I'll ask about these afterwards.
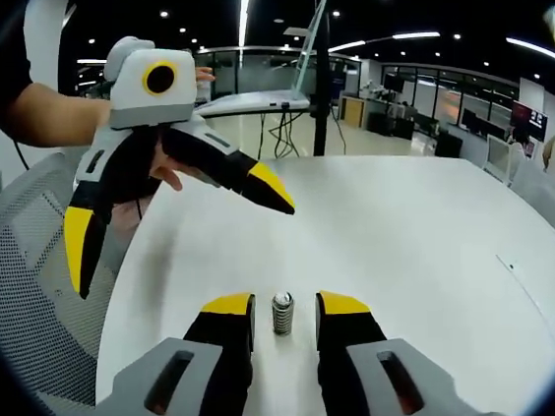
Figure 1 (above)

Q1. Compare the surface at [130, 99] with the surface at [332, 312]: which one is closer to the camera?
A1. the surface at [332, 312]

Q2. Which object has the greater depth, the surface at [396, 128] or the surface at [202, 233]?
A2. the surface at [396, 128]

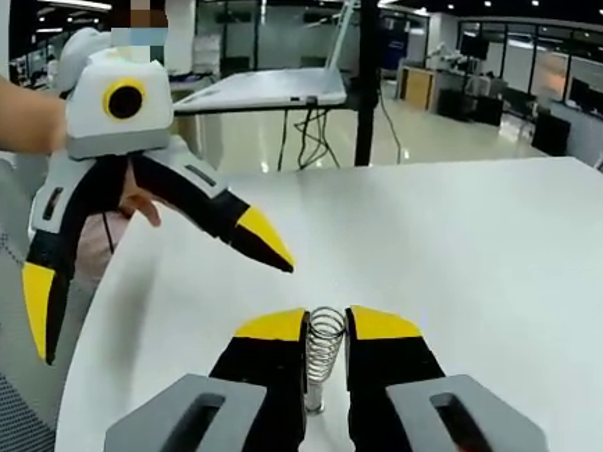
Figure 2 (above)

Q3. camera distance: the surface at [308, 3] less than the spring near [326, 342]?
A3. no

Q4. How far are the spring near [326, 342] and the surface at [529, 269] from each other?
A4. 0.321 meters

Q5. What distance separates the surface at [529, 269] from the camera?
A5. 0.288 meters

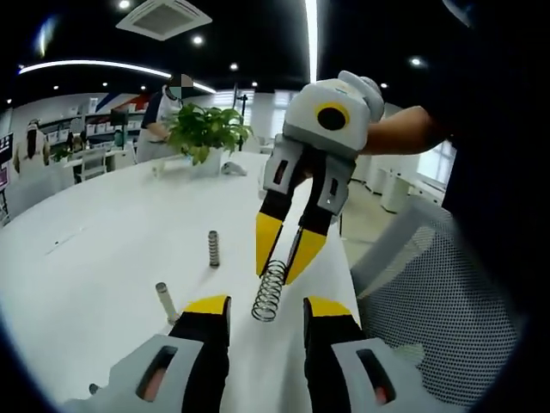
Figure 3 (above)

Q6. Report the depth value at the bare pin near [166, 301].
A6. 0.139 meters

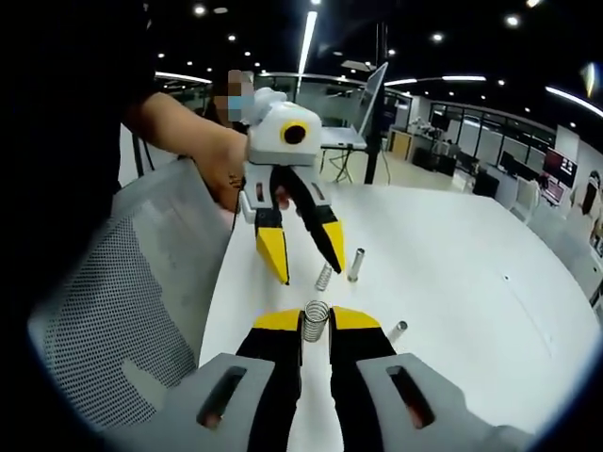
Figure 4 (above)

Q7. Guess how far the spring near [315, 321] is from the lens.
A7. 0.116 meters

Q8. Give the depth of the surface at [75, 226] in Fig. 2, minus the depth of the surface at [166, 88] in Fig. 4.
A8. -3.751 meters

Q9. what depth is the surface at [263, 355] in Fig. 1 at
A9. 0.144 meters

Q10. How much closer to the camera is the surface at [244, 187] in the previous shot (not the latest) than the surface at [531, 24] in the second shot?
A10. 2.553 meters

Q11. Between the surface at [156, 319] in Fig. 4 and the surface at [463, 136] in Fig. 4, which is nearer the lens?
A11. the surface at [156, 319] in Fig. 4

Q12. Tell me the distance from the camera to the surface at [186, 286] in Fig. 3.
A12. 0.210 meters

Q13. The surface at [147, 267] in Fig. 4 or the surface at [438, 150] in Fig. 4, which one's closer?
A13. the surface at [147, 267] in Fig. 4

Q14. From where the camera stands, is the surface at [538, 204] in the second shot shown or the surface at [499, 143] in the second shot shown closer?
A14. the surface at [538, 204] in the second shot shown

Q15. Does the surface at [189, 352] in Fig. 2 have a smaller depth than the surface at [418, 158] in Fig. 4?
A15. yes

